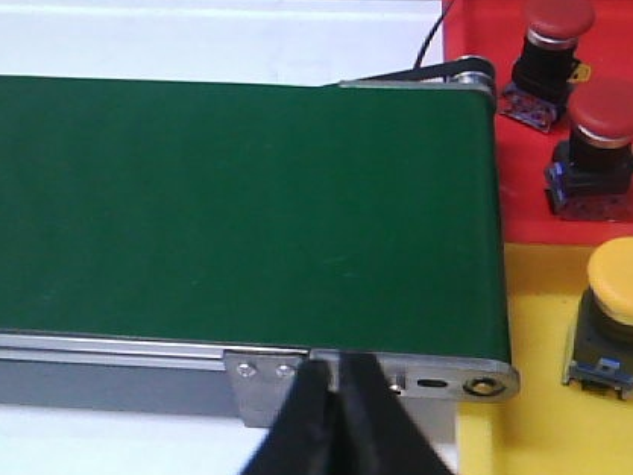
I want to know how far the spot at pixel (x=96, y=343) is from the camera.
301 mm

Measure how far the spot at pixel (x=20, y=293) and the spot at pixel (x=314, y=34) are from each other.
287 mm

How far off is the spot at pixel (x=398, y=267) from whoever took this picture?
310 mm

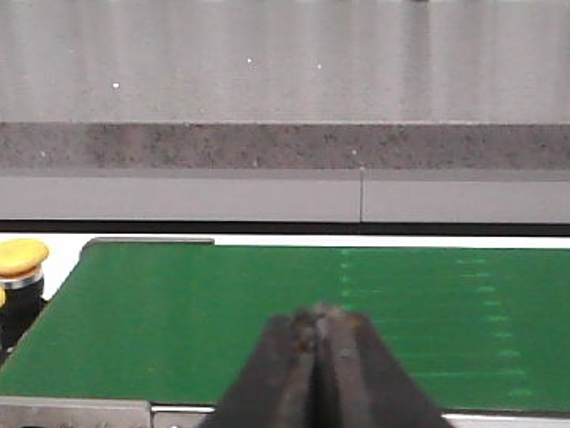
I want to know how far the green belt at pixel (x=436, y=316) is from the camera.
381 mm

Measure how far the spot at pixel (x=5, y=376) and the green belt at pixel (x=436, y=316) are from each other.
200 mm

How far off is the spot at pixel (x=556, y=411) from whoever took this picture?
311 mm

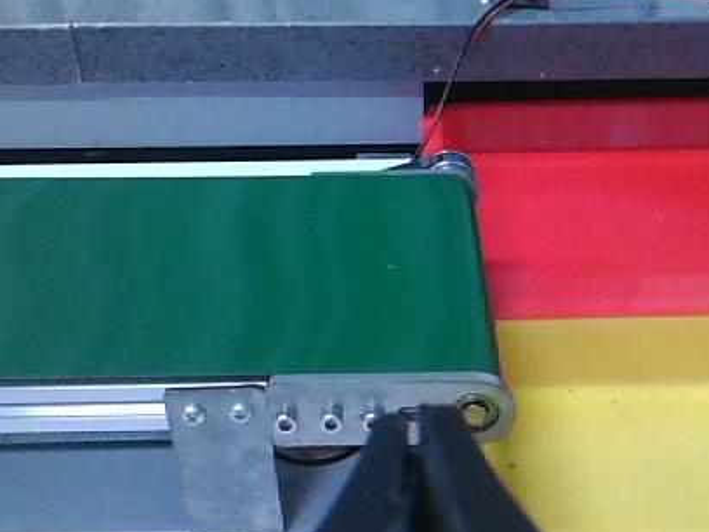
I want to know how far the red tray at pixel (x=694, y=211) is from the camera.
503 mm

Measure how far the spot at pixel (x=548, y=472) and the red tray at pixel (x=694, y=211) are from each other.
241 mm

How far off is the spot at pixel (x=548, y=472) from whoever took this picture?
334 mm

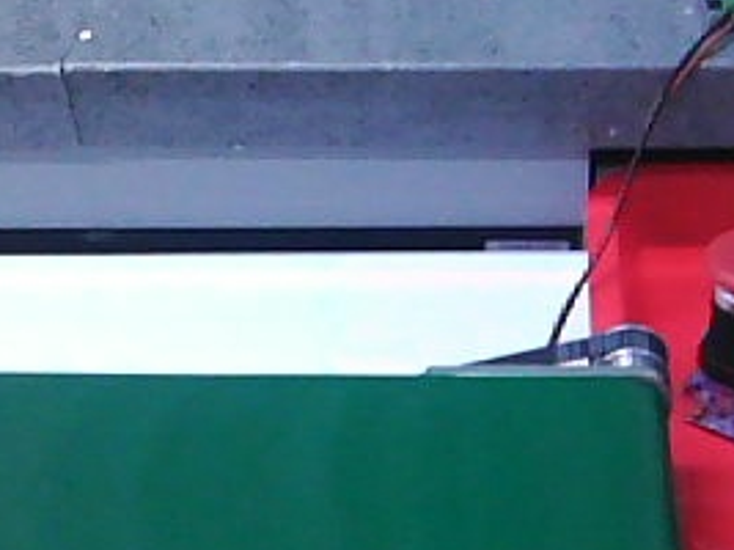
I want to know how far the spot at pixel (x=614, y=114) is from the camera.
562 mm

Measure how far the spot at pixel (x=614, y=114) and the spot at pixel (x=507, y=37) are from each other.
57 mm

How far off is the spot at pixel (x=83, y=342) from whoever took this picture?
585 mm

